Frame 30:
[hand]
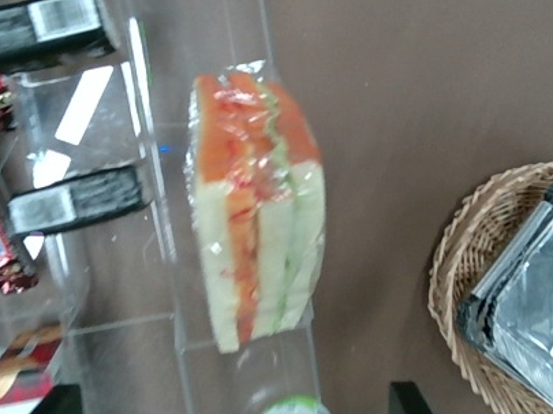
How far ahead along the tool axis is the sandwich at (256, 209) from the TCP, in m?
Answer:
0.052 metres.
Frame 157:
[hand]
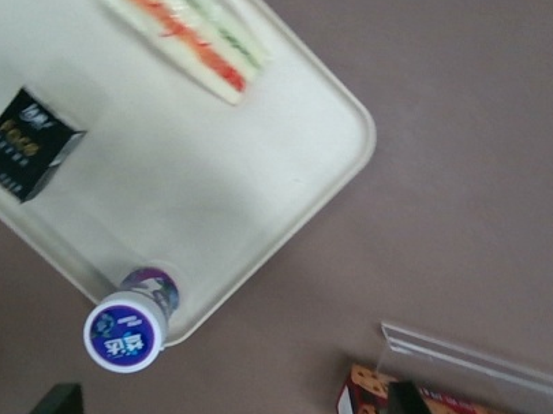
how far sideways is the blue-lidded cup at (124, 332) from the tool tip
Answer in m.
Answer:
0.093 metres left.
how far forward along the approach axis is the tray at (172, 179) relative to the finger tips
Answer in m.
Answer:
0.279 metres.
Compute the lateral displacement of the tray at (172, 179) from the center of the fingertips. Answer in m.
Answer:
0.074 metres left.
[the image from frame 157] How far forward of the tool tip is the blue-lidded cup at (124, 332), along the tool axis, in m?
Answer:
0.199 metres.
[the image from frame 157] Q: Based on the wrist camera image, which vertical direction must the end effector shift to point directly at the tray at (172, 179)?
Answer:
Up.
